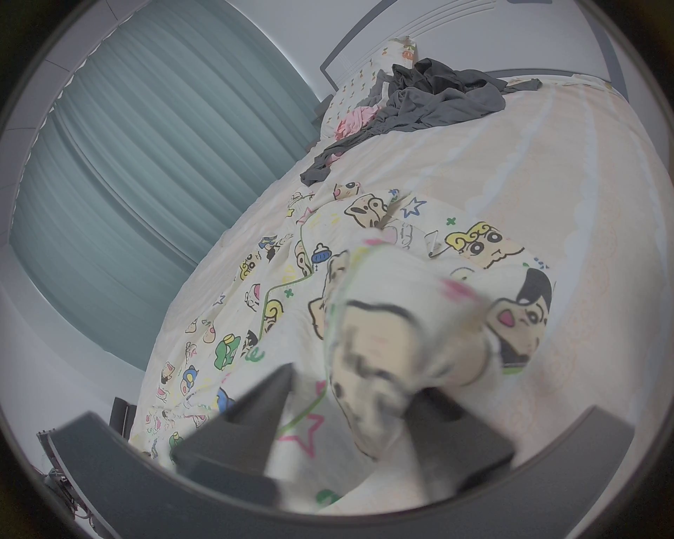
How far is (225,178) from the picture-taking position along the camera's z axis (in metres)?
1.15

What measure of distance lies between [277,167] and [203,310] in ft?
4.37

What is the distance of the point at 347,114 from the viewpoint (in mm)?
434

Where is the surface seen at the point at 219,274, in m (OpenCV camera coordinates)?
(-0.330, 0.012, 0.455)

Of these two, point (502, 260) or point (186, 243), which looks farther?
point (186, 243)

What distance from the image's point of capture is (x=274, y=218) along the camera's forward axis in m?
0.42

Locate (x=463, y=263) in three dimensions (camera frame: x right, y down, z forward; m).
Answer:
(0.074, -0.004, 0.093)

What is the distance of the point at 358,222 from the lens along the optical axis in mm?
155

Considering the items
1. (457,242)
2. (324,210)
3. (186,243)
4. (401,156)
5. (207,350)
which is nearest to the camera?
(457,242)

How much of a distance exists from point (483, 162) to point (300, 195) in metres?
0.28

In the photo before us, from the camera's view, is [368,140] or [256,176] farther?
[256,176]

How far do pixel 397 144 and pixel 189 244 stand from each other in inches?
62.30

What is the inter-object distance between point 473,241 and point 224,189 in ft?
5.13

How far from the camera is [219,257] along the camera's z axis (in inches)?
23.74

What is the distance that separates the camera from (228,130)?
1004mm

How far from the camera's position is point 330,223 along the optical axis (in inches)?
6.47

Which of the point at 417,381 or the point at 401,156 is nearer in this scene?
the point at 417,381

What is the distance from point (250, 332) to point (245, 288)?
8.0cm

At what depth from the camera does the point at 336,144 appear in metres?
0.46

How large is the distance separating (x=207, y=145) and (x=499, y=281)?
1650mm

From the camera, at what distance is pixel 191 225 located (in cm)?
116.0

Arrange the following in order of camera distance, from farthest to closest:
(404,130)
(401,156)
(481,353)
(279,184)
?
(279,184), (404,130), (401,156), (481,353)

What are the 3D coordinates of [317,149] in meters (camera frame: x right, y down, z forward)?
(-0.105, -0.642, 0.854)
